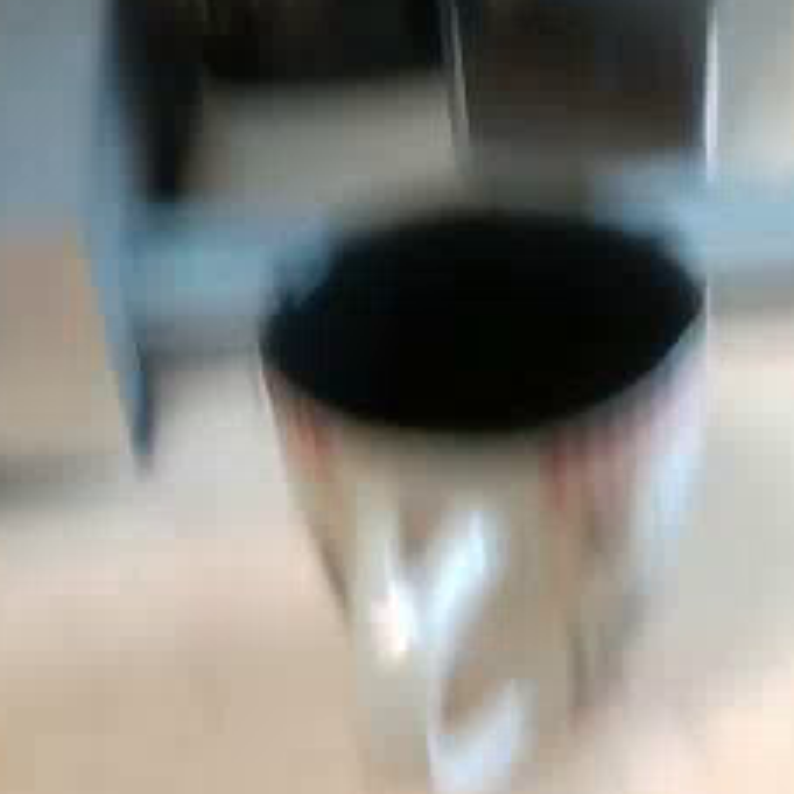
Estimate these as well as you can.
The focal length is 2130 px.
Is the white mug narrow enough to fit between gripper fingers that open to 3 centimeters? No.
Moving the white mug toward the handle: up or down, as seen in the picture? Down.
